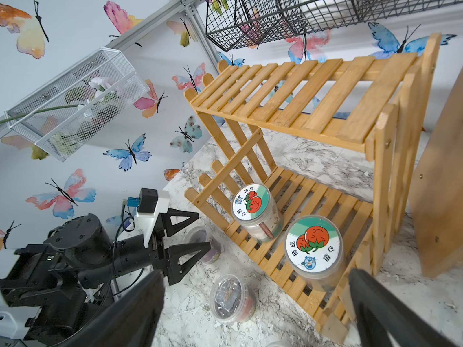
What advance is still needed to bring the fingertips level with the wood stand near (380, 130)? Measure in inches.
2.3 inches
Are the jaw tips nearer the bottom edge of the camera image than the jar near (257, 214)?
Yes
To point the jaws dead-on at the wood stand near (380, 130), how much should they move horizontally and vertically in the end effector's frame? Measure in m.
Right 0.080 meters, up 0.055 meters
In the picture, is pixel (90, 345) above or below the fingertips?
Below
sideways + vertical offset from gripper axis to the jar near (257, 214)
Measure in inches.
Right 0.3 inches, down 5.2 inches
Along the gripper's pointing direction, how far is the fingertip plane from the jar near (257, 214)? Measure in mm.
217 millimeters
